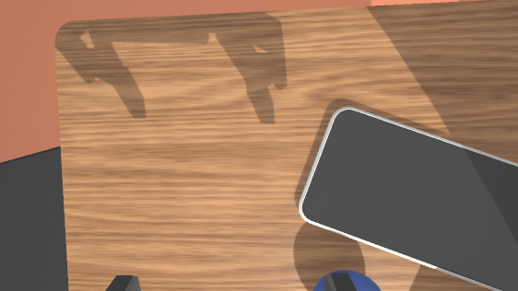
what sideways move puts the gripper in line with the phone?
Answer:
11.2 cm to the right
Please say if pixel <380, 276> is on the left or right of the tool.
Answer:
right
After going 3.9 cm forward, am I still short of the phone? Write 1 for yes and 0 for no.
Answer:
1
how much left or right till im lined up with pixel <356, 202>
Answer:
6.9 cm to the right
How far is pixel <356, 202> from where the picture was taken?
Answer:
17.8 cm
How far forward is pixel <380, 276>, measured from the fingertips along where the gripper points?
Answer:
6.3 cm
